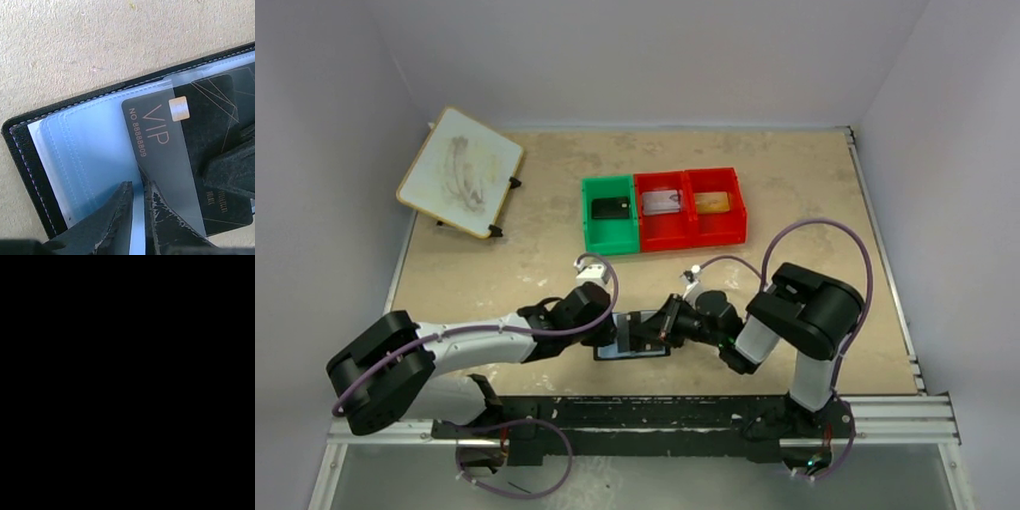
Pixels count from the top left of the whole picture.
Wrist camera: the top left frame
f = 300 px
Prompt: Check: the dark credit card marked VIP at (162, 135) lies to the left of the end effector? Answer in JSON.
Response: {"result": false}

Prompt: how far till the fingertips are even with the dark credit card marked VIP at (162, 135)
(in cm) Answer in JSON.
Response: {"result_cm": 1.9}

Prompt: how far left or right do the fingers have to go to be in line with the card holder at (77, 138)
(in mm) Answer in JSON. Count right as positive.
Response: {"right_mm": -27}

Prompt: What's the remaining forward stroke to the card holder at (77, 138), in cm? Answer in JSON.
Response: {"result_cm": 1.0}

